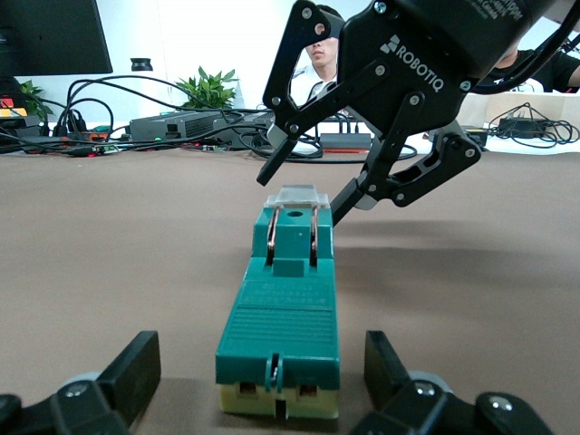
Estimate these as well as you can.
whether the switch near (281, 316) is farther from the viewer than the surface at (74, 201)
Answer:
No.
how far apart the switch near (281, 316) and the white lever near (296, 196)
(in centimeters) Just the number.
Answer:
9.5
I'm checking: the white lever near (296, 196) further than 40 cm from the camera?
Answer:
No.
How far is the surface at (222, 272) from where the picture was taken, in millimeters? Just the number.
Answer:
233
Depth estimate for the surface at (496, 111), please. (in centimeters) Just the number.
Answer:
88.6
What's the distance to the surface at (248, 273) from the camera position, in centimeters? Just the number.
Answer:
17.1
